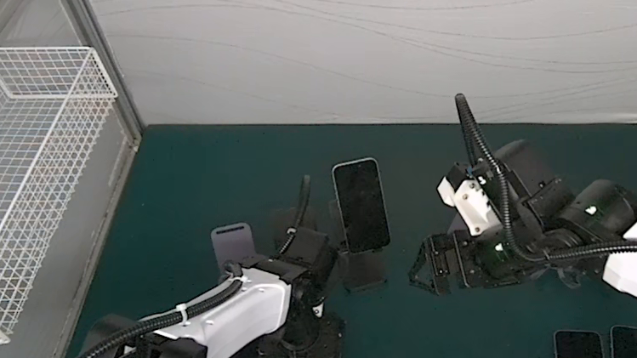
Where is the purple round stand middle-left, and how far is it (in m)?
(232, 243), 0.947 m
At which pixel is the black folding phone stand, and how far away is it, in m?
(292, 221), 0.957 m
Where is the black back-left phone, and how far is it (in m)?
(360, 188), 0.950 m
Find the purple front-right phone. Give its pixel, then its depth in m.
(581, 357), 0.922 m
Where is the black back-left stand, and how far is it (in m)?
(360, 270), 1.022 m
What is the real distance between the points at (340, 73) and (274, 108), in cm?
17.1
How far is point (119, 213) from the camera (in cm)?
112.9
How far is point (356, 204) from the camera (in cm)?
96.0
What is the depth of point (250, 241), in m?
0.95
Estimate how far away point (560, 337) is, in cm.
94.6
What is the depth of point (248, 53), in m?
1.13
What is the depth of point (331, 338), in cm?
83.2
